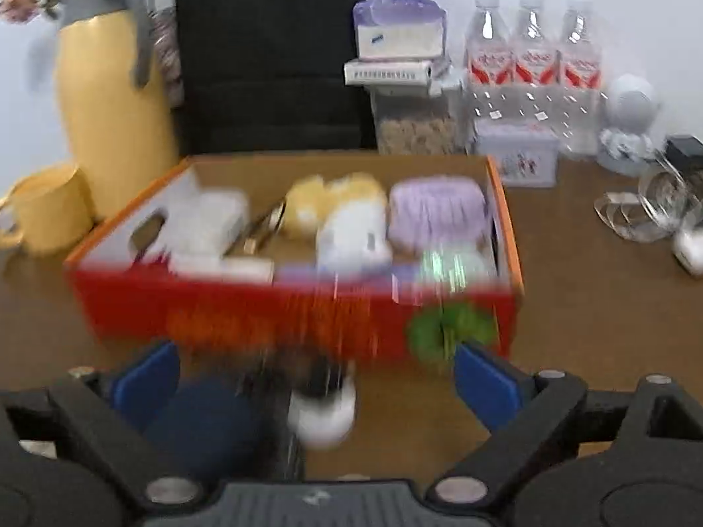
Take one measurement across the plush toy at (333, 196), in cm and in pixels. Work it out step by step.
Physical span ≈ 10.2 cm
Opposite edges: (274, 222), (375, 179)
Span in pixels = √((375 - 274)² + (222 - 179)²) = 110 px
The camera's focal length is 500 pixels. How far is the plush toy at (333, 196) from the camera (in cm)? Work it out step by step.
Depth = focal length · physical span / span in pixels = 500 · 10.2 / 110 = 46.4 cm
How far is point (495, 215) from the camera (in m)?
0.38
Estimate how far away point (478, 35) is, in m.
0.59
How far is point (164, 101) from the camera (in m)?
0.57
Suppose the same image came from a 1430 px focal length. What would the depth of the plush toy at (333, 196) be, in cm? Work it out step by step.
Depth = focal length · physical span / span in pixels = 1430 · 10.2 / 110 = 132.6 cm
